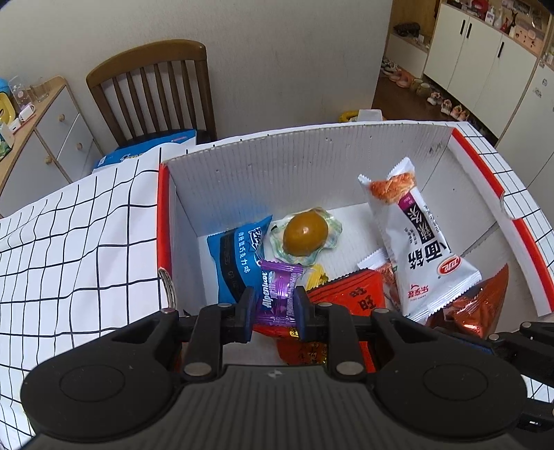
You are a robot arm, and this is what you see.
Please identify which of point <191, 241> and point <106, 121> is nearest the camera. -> The closer one is point <191, 241>.
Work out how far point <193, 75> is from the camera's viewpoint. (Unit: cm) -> The camera is 70.8 cm from point <193, 75>.
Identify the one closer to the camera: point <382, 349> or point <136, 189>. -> Point <382, 349> is closer.
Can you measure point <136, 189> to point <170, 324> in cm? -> approx 24.6 cm
